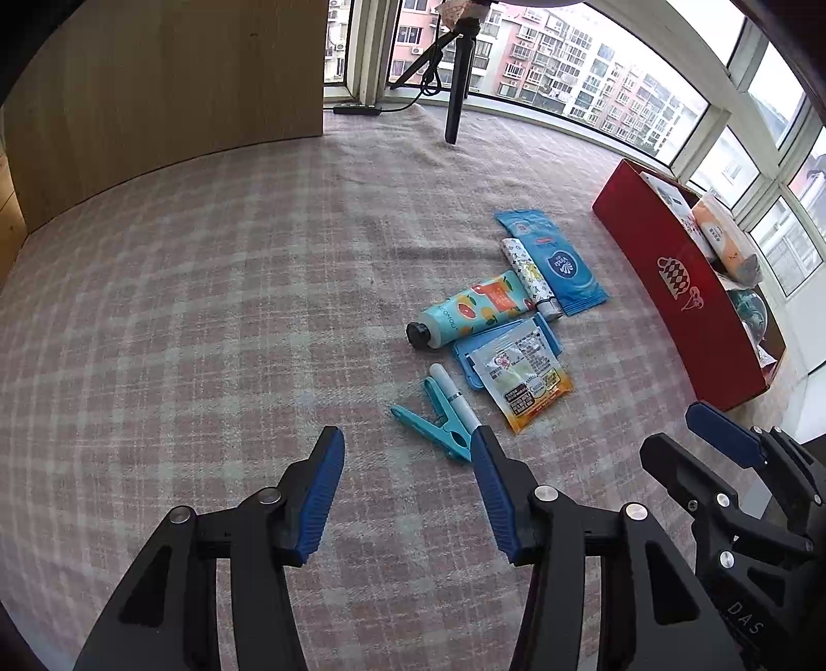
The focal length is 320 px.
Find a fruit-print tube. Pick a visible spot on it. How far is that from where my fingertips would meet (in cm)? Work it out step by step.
Where the fingertips would meet: pixel (407, 432), depth ≈ 13.1 cm
Fruit-print tube: pixel (494, 301), depth ≈ 22.2 cm
Ahead = object depth − fingertip depth = 22.2 − 13.1 = 9.1 cm
Right of the fingertips ≈ 6.2 cm
Down from the fingertips ≈ -6.9 cm
Straight-line distance = √(ahead² + right² + down²) = √(9.1² + 6.2² + (-6.9)²) = 13.0 cm
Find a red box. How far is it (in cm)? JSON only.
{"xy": [666, 264], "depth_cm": 25.1}
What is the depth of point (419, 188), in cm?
28.9
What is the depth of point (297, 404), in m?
0.178
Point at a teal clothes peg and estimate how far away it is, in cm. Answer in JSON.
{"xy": [451, 436], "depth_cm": 17.6}
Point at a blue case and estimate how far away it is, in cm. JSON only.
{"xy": [471, 343], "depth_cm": 20.9}
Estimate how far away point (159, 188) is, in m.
0.252
